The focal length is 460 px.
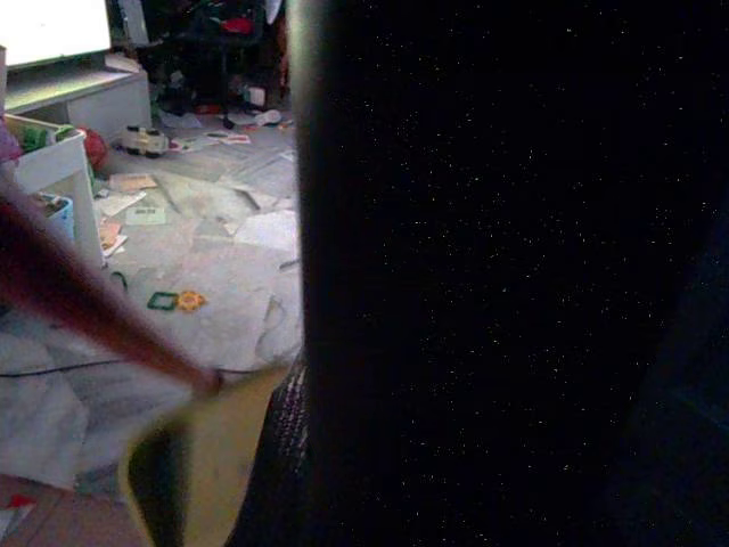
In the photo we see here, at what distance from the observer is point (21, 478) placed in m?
0.856

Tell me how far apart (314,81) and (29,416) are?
1175 mm

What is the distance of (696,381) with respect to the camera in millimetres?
400

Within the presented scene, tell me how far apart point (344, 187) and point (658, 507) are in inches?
22.24

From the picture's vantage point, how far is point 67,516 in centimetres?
81.8

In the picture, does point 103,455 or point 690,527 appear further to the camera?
point 103,455

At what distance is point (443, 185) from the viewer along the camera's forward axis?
46mm

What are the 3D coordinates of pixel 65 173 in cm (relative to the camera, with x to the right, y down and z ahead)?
(-73.1, -22.8, 113.2)

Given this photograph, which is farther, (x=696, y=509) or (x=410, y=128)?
(x=696, y=509)

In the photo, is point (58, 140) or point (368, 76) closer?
point (368, 76)

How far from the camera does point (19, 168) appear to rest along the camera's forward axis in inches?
39.39

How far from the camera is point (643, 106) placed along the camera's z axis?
43mm

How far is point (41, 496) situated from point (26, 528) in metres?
0.052

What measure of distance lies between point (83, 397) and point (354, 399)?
114.9 centimetres

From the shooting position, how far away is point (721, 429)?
0.395 m

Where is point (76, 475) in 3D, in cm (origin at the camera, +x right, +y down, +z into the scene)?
(-53.8, 39.3, 86.7)

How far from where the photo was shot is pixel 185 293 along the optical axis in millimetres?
1316

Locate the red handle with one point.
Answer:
(92, 313)
